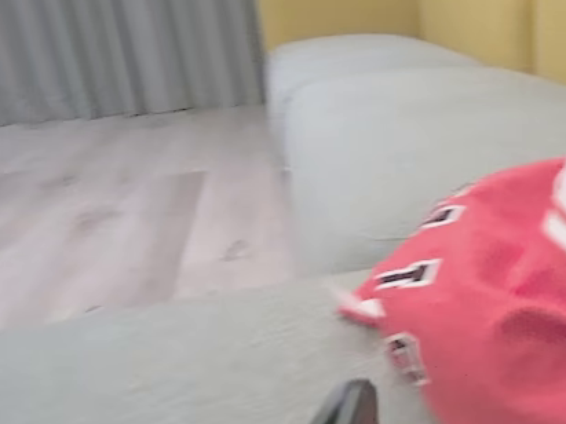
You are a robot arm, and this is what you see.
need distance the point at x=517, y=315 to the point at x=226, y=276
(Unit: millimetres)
approximately 1330 mm
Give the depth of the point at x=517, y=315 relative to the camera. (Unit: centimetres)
approximately 19.9 cm
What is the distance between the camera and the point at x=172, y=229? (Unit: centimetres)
approximately 188.3 cm
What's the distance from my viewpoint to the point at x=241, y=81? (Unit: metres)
approximately 3.716 m
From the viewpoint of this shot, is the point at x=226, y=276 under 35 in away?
nope
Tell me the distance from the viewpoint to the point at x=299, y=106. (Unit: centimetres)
approximately 141.4 cm
